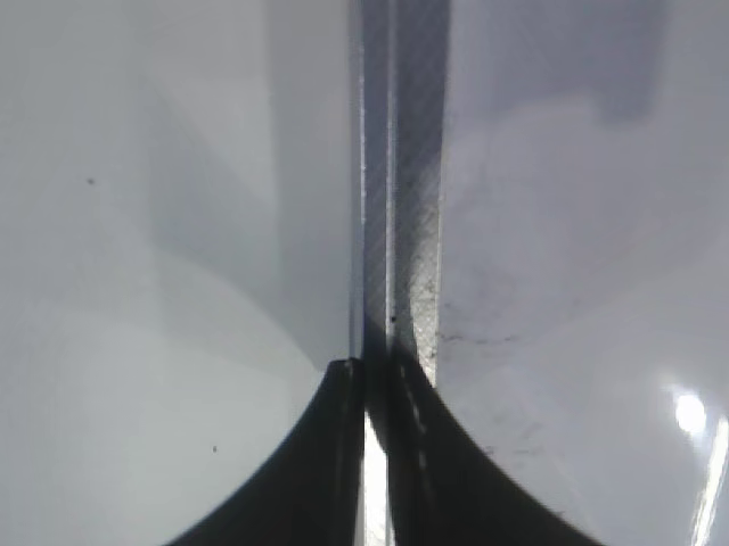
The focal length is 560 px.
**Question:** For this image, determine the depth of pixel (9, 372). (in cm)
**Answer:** 11.8 centimeters

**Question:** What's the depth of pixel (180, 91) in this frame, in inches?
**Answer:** 4.1 inches

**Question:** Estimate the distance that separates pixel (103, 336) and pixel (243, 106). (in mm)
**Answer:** 56 millimeters

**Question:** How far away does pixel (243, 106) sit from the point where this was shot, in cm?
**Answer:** 10.7 centimeters

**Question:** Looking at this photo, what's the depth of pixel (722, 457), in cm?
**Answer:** 14.2 centimeters

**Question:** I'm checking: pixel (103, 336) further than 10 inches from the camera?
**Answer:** No

